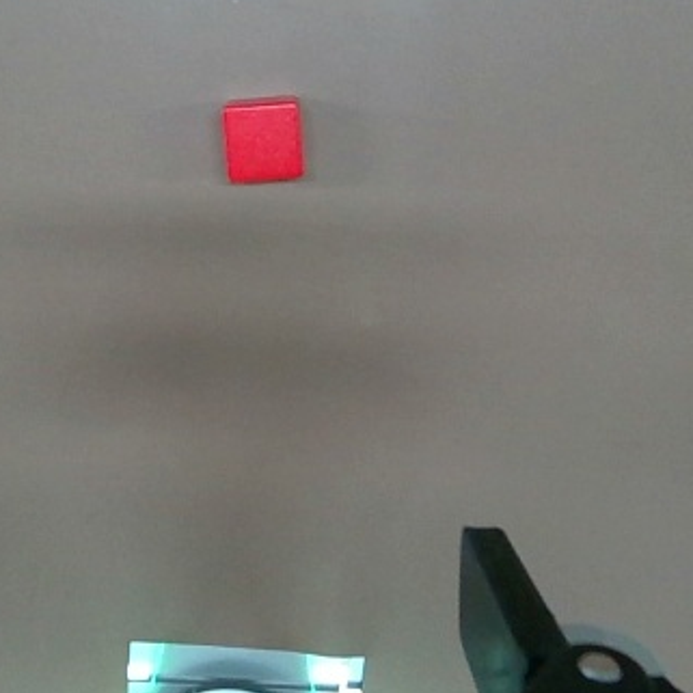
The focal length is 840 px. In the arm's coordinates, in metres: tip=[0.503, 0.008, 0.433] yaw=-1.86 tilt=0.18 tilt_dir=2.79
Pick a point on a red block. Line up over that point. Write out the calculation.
Red block: pixel (264, 141)
Spot straight below the gripper: (257, 164)
Error right in the picture ≈ 0.005 m
Error up in the picture ≈ 0.014 m
Picture right, in the arm's axes = (cos(yaw), sin(yaw)) = (cos(-1.86), sin(-1.86)) = (-0.285, -0.958)
Picture up, in the arm's axes = (-sin(yaw), cos(yaw)) = (0.958, -0.285)
Move = error right * picture right + error up * picture up = 0.005 * (-0.285, -0.958) + 0.014 * (0.958, -0.285) = (0.012, -0.009) m
Target = tip + move = (0.503, 0.008) + (0.012, -0.009) = (0.515, -0.001) m
Distance to move = sqrt(0.012^2 + (-0.009)^2) = 0.015 m
Lined up to begin with (within 0.02 m)? 0.015 < 0.02, so yes
